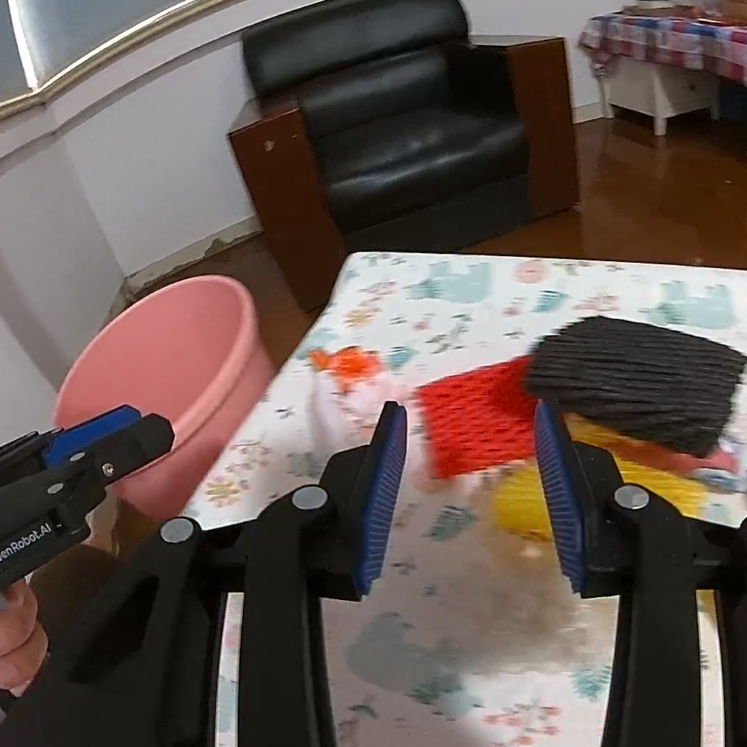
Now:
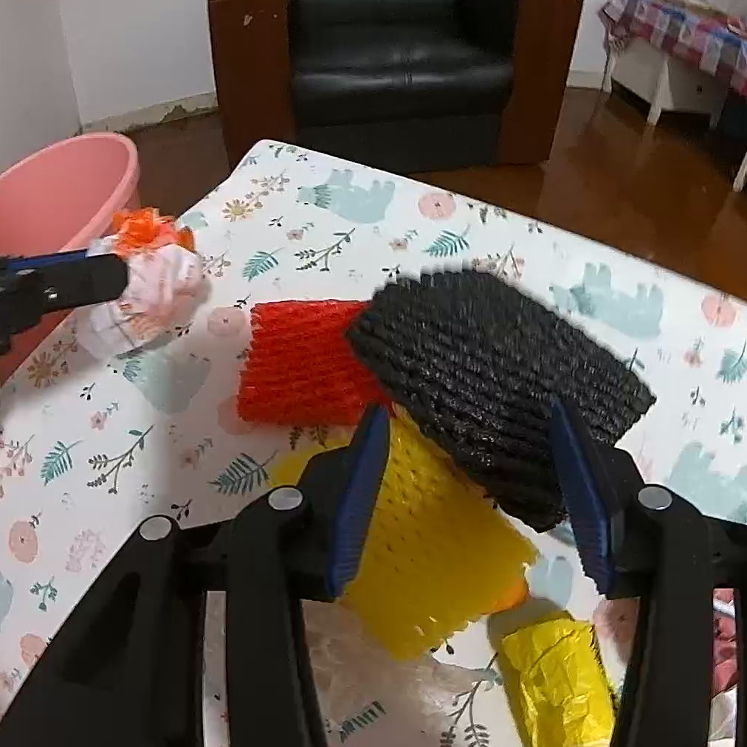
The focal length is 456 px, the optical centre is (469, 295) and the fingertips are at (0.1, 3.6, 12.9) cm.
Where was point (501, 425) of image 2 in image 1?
[657, 406]
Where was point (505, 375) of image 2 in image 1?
[650, 376]
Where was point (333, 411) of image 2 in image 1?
[516, 448]
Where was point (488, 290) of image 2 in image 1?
[607, 326]
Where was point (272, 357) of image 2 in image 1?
[446, 426]
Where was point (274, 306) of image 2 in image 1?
[435, 385]
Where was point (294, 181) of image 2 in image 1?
[400, 283]
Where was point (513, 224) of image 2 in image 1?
[596, 269]
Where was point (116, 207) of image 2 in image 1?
[250, 339]
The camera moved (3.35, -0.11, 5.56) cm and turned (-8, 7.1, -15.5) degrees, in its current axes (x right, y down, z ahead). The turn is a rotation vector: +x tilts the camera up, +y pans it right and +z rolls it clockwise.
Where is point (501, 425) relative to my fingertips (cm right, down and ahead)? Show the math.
Same point in image 1: (657, 406)
Lens distortion: too large to triangulate
Estimated depth ≈ 12.6 cm
Right of the camera = (x − centre x) × depth / focal length = (501 − 469) × 12.6 / 456 = 0.9 cm
Down from the camera = (y − centre y) × depth / focal length = (425 − 295) × 12.6 / 456 = 3.6 cm
From the fingertips = (right, down, depth) − fingertips = (0.9, 3.6, 12.6) − (0.1, 3.6, 12.9) = (0.8, 0.0, -0.3) cm
Would the fingertips close on that exact spot? yes
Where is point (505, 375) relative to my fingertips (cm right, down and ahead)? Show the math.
Same point in image 1: (650, 376)
Lens distortion: too large to triangulate
Estimated depth ≈ 14.3 cm
Right of the camera = (x − centre x) × depth / focal length = (505 − 469) × 14.3 / 456 = 1.1 cm
Down from the camera = (y − centre y) × depth / focal length = (375 − 295) × 14.3 / 456 = 2.5 cm
From the fingertips = (right, down, depth) − fingertips = (1.1, 2.5, 14.3) − (0.1, 3.6, 12.9) = (1.0, -1.1, 1.4) cm
Would the fingertips close on that exact spot? no
